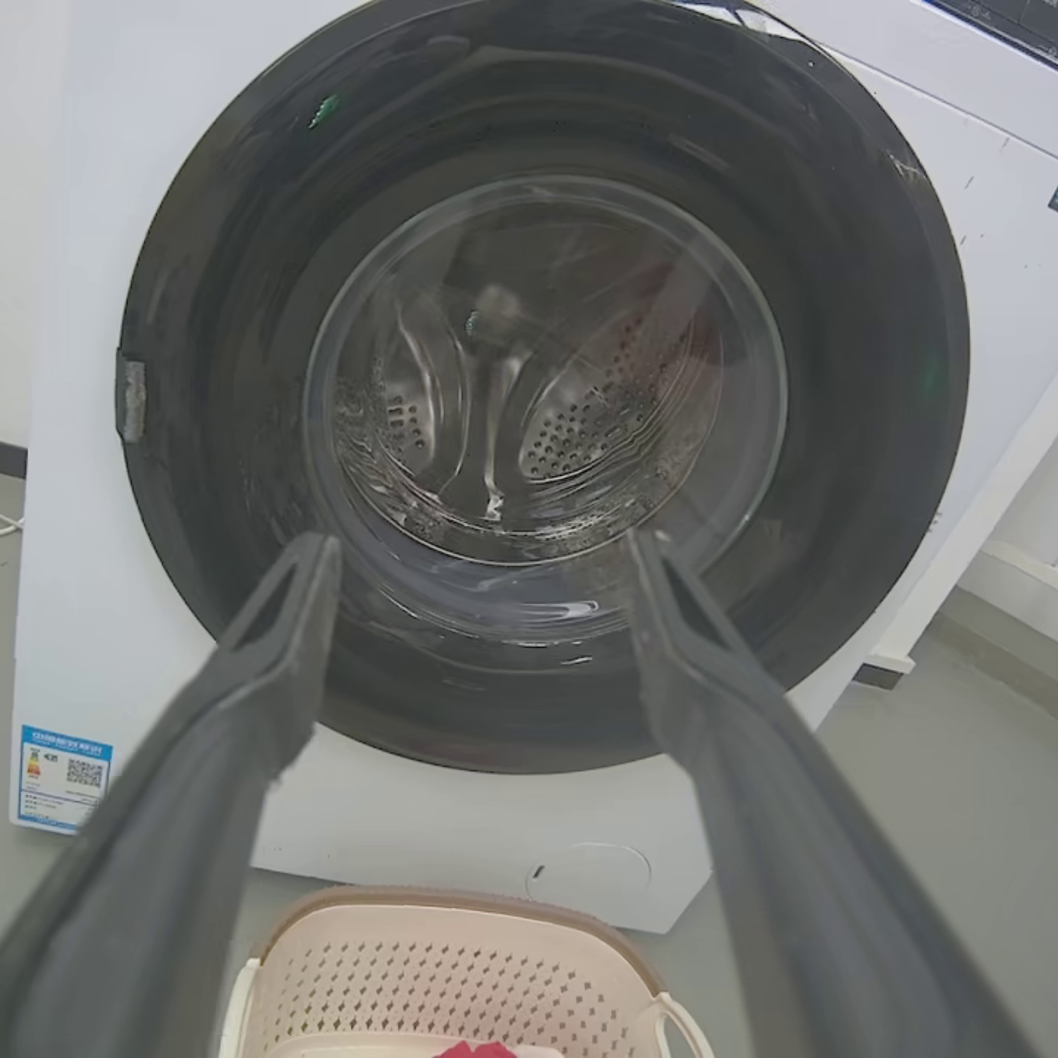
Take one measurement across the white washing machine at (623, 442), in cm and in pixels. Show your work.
Real span ≈ 60.9 cm
Endpoints: (35, 399), (989, 469)
Span in the image = √((989 − 35)² + (469 − 399)²) = 957 px
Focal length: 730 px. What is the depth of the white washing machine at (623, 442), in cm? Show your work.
Distance = focal length × real span / span in the image = 730 × 60.9 / 957 = 46.5 cm
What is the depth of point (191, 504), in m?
0.429
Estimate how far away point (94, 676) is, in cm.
52.3
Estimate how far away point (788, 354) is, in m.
0.423
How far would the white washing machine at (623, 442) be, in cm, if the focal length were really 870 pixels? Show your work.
Distance = focal length × real span / span in the image = 870 × 60.9 / 957 = 55.4 cm
